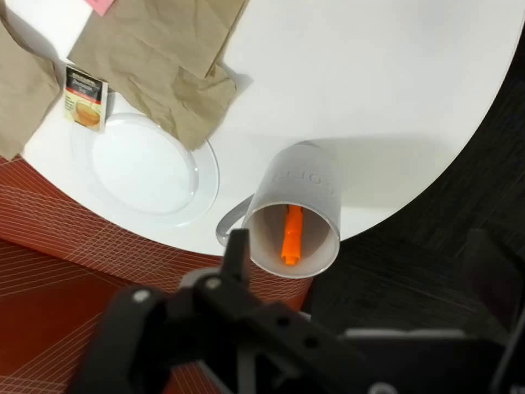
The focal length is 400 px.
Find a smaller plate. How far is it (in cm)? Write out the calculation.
Pixel: (152, 178)
Opposite edges: (72, 139), (215, 197)
Size in the image = √((215 - 72)² + (197 - 139)²) = 154 px
True size ≈ 18.4 cm
Distance = focal length × true size / size in the image = 400 × 18.4 / 154 = 47.8 cm
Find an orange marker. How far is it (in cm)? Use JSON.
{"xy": [293, 216], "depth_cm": 40.2}
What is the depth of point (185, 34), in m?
0.387
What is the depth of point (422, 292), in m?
1.548
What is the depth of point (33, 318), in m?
0.902
